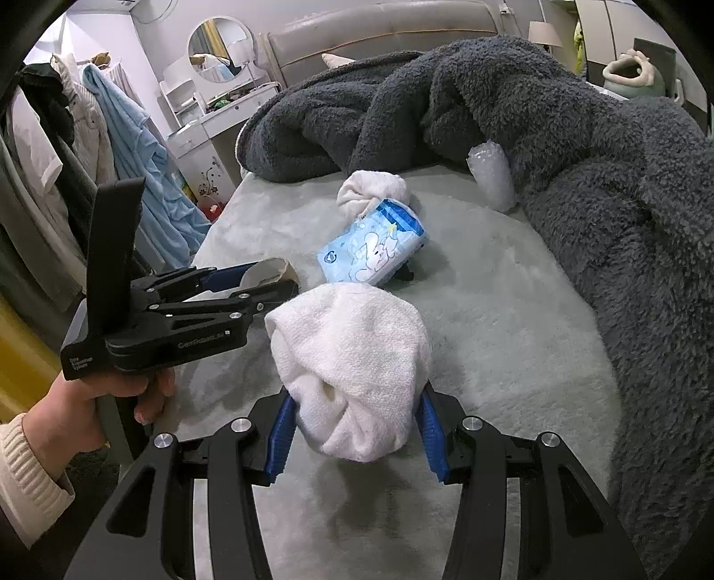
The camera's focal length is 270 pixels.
The true width of the white wad is 5.6 centimeters.
